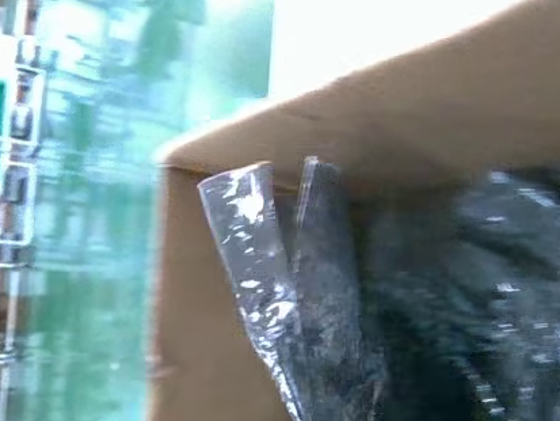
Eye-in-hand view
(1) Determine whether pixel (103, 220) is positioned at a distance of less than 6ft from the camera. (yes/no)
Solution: no
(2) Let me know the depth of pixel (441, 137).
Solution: ~0.7ft
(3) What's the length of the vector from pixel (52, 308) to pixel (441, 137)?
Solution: ~16.7ft
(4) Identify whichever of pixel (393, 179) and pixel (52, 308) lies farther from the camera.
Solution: pixel (52, 308)
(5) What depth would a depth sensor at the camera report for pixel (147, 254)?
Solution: ~10.2ft
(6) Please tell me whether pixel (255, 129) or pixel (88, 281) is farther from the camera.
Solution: pixel (88, 281)
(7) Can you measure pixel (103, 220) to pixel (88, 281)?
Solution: ~1.6ft
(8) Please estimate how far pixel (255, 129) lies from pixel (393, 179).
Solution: ~0.3ft
